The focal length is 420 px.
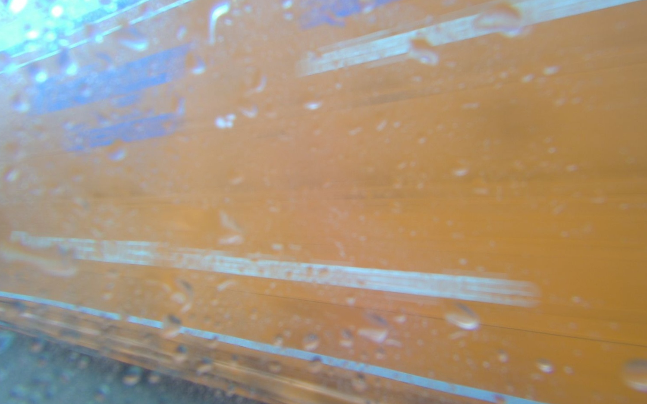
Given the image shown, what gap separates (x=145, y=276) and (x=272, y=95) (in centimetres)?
191

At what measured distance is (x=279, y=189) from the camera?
9.30 feet

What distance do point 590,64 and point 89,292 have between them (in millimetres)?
4324

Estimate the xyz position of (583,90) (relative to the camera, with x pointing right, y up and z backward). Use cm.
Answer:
(116, 48, -189)

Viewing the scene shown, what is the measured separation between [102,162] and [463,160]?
3327 millimetres

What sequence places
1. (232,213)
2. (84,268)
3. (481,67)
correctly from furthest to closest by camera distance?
(84,268), (232,213), (481,67)

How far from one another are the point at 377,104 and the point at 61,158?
138 inches

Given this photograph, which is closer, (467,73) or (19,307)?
(467,73)

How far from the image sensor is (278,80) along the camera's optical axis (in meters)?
2.85

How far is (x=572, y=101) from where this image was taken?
1907 millimetres

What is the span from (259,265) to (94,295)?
2.03m

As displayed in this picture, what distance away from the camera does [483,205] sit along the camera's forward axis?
2.11 metres

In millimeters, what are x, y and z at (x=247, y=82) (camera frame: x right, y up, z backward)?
(-535, 803, -2987)

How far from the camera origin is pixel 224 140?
3098mm

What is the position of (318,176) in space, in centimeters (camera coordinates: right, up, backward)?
(-3, 15, -264)

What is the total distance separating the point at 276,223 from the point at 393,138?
960mm

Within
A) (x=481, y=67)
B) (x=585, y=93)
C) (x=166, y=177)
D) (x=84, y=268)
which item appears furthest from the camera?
(x=84, y=268)

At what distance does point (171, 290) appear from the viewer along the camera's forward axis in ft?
11.0

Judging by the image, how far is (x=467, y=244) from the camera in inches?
84.4

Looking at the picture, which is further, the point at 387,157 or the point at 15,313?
the point at 15,313

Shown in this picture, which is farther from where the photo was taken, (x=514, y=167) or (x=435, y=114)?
(x=435, y=114)

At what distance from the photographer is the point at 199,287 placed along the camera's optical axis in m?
3.19

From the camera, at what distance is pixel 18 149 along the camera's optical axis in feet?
15.5
